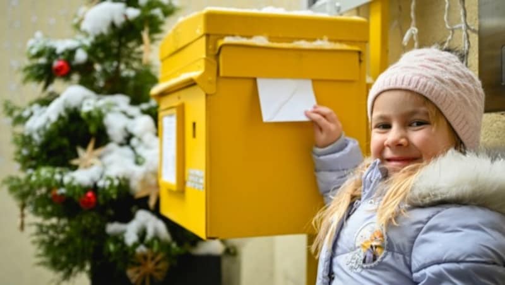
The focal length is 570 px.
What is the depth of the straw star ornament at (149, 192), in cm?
210.4
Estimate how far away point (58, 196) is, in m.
2.052
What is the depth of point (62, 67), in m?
2.215
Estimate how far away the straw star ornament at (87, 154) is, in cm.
213.3
